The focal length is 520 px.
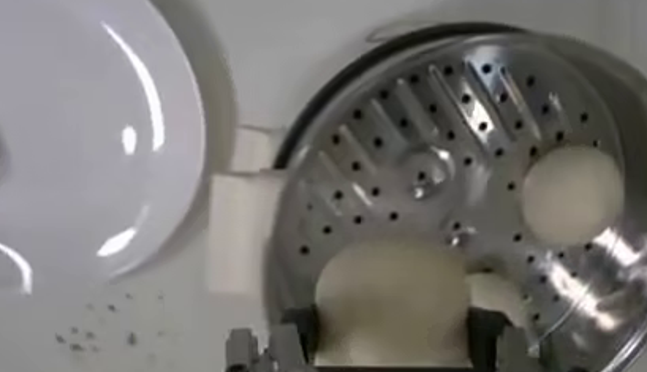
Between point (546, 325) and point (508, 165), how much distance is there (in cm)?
15.2

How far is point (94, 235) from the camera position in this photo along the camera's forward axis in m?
0.515

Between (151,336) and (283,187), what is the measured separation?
1.170 ft

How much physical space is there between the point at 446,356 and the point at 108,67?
1.267ft

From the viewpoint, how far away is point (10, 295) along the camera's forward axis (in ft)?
1.761

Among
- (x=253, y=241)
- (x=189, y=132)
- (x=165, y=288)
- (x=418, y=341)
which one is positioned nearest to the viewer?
(x=418, y=341)

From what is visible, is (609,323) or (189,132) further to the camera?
(189,132)

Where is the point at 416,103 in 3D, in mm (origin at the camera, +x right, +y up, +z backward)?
(66, 58, -361)

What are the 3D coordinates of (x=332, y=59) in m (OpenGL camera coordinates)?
(0.010, 0.119, -0.491)

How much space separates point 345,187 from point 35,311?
1.222ft

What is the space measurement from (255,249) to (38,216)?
28.4 centimetres

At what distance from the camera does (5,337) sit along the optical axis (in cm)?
55.3

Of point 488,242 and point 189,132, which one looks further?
point 189,132

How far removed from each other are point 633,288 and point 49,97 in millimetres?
509

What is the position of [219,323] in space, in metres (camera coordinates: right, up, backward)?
(-0.113, -0.151, -0.575)

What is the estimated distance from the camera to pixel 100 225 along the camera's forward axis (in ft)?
1.682

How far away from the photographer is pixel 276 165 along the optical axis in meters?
0.363

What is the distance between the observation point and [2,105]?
1.540 feet

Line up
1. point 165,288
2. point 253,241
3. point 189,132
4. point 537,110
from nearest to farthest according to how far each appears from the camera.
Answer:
point 253,241 → point 537,110 → point 189,132 → point 165,288

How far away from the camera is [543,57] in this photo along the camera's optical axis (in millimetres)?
352

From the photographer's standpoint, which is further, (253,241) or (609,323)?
(609,323)

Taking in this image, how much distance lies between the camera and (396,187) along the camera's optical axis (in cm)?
38.1

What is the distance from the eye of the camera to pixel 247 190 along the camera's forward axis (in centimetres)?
32.2
